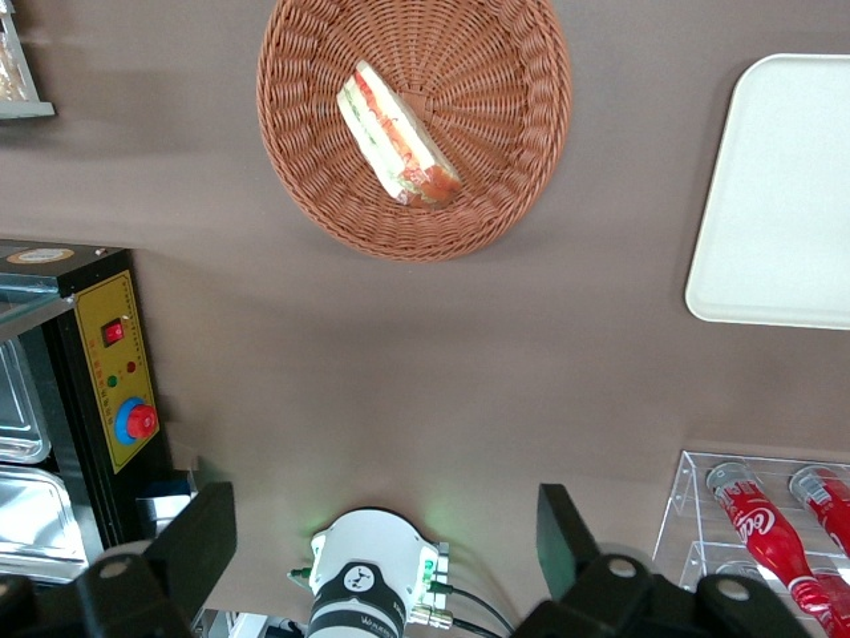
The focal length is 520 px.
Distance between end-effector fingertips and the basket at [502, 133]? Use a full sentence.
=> The separation between the fingertips and the basket at [502, 133] measures 43.7 cm.
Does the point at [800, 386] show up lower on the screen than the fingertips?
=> No.
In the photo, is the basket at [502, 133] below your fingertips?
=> No.
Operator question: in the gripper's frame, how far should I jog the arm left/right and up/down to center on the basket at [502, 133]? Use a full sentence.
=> To line the gripper up with the basket at [502, 133] in its own frame, it should move 8.9 cm to the right and 18.3 cm up.
